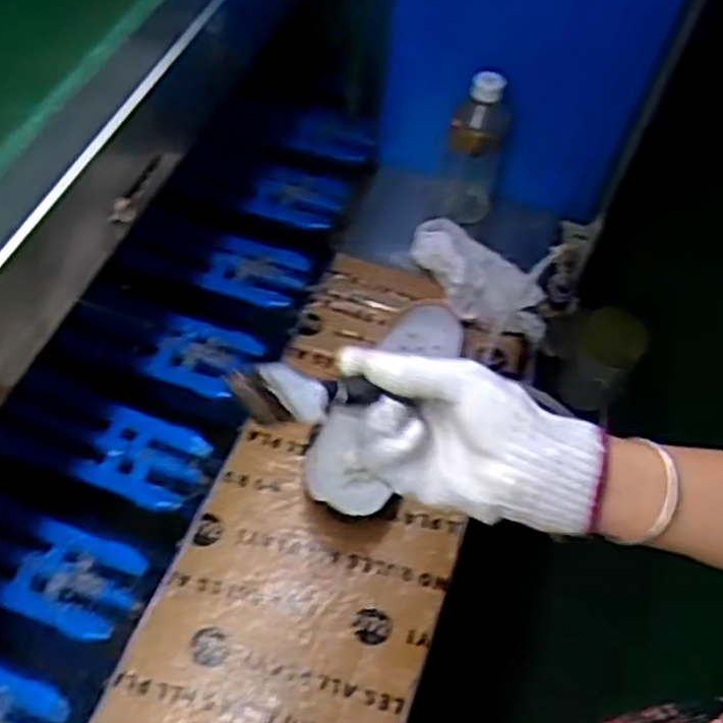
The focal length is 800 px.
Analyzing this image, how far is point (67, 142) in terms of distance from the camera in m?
0.432

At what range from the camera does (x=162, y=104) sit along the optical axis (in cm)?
89.1

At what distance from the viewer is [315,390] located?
0.455 metres

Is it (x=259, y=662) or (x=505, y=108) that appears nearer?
(x=259, y=662)

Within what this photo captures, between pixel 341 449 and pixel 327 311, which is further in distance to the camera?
pixel 327 311

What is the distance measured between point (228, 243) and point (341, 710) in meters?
0.527

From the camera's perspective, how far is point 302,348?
814mm

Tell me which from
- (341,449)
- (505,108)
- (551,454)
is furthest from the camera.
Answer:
(505,108)

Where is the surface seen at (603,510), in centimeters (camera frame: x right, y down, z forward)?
(13.4, 8.4, 45.4)

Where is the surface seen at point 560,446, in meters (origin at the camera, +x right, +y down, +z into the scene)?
(0.109, 0.047, 0.446)

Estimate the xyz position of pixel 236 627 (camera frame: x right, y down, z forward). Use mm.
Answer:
(-105, 225, 663)

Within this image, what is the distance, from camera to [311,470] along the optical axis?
2.357 ft

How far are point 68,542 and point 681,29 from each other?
770mm

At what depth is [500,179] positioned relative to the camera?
35.13 inches

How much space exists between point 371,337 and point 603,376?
0.889 feet

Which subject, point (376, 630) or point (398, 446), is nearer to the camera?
point (398, 446)

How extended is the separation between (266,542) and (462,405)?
321mm

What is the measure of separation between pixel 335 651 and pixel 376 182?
52.8 centimetres

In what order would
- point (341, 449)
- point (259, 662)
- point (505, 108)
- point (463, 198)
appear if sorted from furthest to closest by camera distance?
point (463, 198) → point (505, 108) → point (341, 449) → point (259, 662)

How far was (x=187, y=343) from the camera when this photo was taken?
0.846m

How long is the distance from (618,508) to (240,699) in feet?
1.163

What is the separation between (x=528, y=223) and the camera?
930 millimetres

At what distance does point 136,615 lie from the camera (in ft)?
2.279
